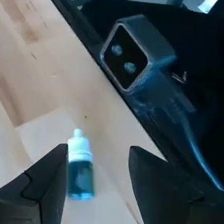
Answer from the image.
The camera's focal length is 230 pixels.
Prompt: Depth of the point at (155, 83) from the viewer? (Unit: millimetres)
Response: 193 mm

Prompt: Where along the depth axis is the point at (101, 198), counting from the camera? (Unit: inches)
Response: 6.5 in

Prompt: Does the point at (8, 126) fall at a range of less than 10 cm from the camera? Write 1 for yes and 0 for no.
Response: 0

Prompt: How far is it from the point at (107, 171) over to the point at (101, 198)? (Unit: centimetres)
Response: 2.1 cm

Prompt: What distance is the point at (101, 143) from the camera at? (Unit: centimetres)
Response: 18.7 cm

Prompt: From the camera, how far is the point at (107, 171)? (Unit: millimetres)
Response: 178 mm

